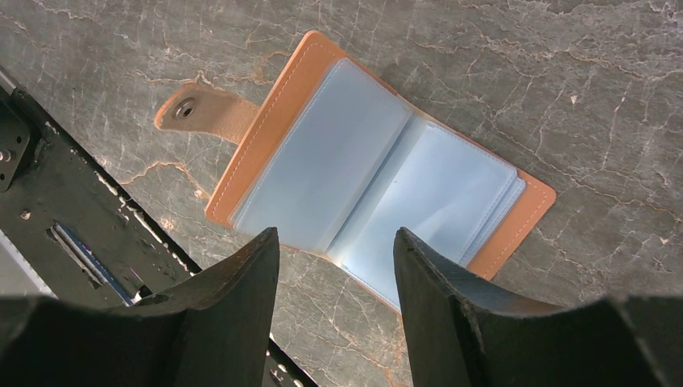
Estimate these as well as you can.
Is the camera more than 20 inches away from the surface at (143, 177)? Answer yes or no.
No.
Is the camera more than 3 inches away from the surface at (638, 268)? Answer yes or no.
Yes.
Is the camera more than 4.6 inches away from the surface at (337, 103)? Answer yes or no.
Yes.
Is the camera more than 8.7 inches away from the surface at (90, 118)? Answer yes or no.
Yes.
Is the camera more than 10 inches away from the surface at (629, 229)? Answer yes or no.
No.
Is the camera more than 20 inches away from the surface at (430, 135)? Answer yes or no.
No.
